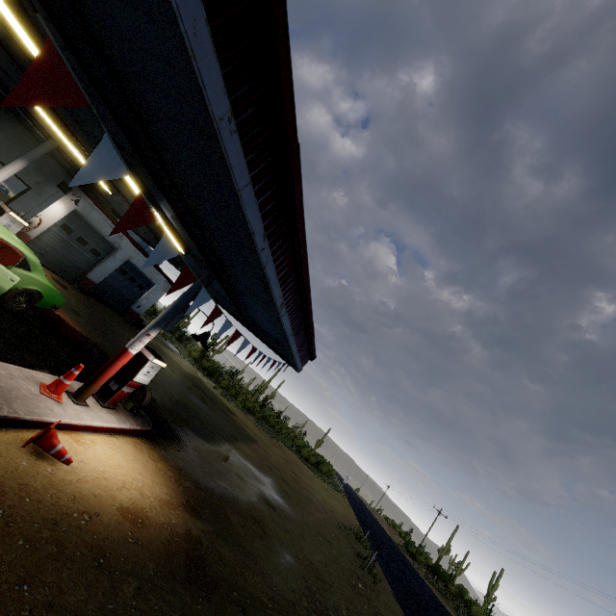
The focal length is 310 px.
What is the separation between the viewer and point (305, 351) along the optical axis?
30.1 ft

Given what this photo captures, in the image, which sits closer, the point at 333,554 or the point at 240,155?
the point at 240,155

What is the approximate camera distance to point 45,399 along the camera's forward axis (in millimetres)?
5523

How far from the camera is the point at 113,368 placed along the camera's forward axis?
6.54 meters

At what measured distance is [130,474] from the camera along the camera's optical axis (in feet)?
19.3

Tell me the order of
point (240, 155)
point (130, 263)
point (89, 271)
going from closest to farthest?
point (240, 155) < point (89, 271) < point (130, 263)

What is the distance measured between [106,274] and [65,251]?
278 centimetres

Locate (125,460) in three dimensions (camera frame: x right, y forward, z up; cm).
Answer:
(-370, 625, -310)

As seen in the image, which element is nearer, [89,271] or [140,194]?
[140,194]

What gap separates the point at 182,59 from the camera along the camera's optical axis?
1.95 metres

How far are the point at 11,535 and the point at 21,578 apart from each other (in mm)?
516

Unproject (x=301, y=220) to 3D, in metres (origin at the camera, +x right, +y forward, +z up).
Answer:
(-0.08, 4.02, 1.14)

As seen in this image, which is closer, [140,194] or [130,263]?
[140,194]

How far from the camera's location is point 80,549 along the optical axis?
3.69 m

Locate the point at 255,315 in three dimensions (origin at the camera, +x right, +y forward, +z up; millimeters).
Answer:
(-1587, 9320, -218)

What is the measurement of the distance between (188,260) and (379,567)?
19.0 meters

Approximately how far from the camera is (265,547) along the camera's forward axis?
25.1 feet

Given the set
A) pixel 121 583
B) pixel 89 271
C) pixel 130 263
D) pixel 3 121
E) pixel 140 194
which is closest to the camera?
pixel 140 194

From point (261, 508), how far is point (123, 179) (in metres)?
10.5

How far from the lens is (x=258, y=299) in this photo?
7359mm

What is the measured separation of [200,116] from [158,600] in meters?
5.39

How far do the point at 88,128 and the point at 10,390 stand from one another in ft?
16.9

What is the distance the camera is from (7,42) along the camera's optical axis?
5.14 metres
